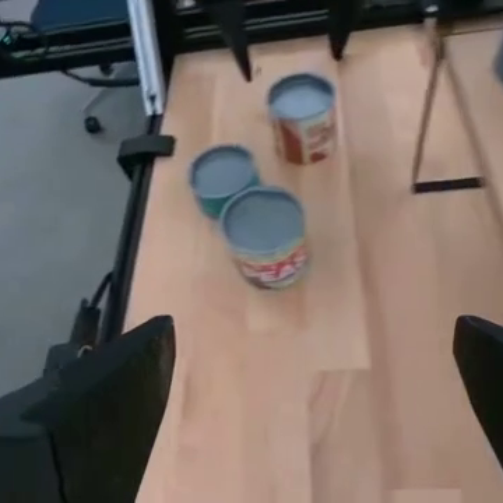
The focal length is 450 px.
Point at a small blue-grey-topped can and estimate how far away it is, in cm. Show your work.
Position in the image: (224, 175)
Edge pixels: (196, 196), (249, 153)
Size in the image = sqrt((249 - 196)**2 + (196 - 153)**2) = 68 px
True size ~ 6.3 cm
Depth = focal length * true size / size in the image = 450 * 6.3 / 68 = 41.7 cm
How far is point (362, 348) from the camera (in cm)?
33.3
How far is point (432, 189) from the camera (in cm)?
40.0
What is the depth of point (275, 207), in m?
0.348
